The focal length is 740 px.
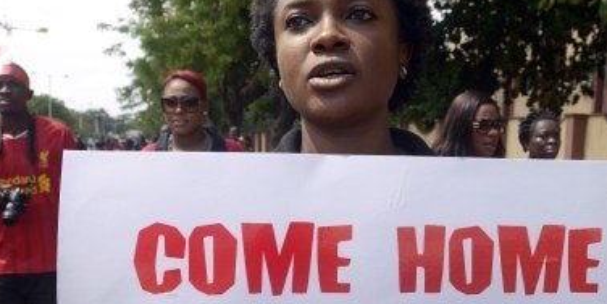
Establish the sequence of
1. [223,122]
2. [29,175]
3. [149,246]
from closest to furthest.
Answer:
1. [149,246]
2. [29,175]
3. [223,122]

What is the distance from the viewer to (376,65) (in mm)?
1423

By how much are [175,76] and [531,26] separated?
27.8ft

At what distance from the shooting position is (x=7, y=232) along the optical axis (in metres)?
3.32

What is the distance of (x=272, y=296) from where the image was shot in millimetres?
1303

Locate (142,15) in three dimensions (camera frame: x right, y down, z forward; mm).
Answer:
(-4953, -4228, 23435)

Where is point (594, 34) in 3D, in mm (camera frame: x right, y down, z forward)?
(4837, -1948, 11922)

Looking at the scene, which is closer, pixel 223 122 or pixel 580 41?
pixel 580 41

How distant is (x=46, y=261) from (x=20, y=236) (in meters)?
0.15

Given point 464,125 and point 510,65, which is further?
point 510,65

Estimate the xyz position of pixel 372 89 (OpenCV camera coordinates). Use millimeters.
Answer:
(133, -120, 1412)

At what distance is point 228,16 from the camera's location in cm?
1533

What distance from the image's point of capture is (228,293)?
131cm

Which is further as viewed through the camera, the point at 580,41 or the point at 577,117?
the point at 577,117

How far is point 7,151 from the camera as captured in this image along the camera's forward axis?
3.43 meters

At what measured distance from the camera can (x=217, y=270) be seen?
4.30 feet

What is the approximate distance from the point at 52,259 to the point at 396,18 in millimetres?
2333

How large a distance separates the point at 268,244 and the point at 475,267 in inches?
15.0

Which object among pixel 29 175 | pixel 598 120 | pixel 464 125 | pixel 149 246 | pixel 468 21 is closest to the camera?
pixel 149 246

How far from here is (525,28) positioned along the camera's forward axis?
438 inches

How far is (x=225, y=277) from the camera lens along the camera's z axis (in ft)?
4.31

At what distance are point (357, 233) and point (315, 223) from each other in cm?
8

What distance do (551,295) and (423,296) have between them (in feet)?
0.80
